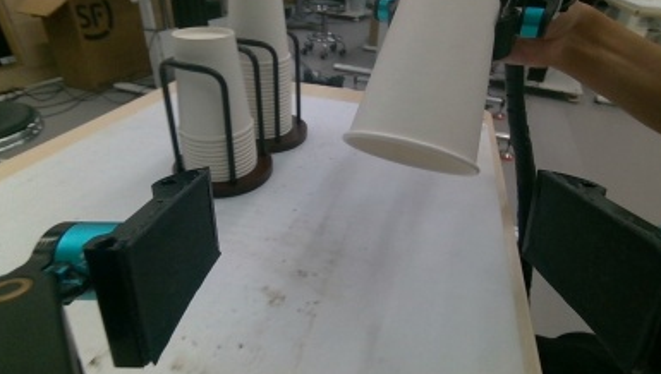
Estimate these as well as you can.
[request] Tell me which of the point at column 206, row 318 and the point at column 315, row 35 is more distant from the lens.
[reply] The point at column 315, row 35
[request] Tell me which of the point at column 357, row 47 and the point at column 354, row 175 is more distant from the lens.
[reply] The point at column 357, row 47
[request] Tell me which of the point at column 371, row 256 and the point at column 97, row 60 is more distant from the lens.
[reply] The point at column 97, row 60
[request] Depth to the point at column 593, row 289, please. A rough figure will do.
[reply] About 7 centimeters
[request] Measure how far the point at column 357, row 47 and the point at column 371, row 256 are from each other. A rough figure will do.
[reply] About 329 centimeters
